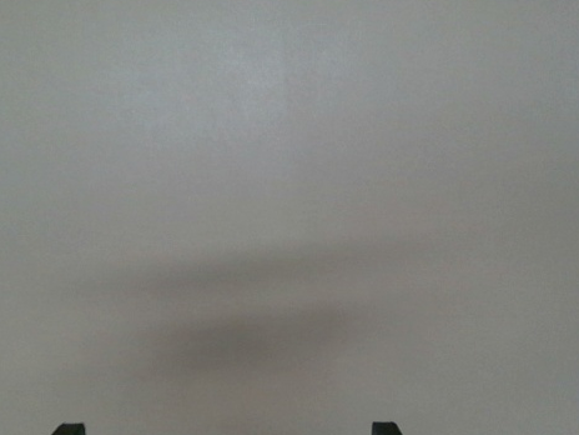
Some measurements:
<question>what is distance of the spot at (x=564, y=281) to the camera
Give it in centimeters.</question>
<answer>Around 59 cm.</answer>
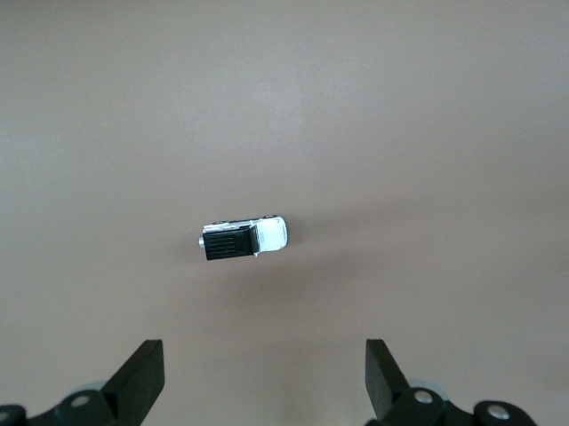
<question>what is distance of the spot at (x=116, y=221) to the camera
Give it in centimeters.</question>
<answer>Around 55 cm.</answer>
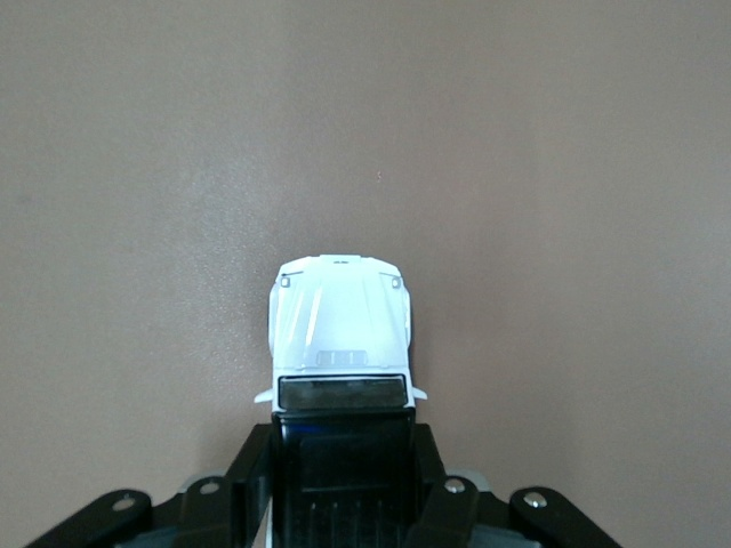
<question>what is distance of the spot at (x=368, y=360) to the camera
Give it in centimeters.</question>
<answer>Around 15 cm.</answer>
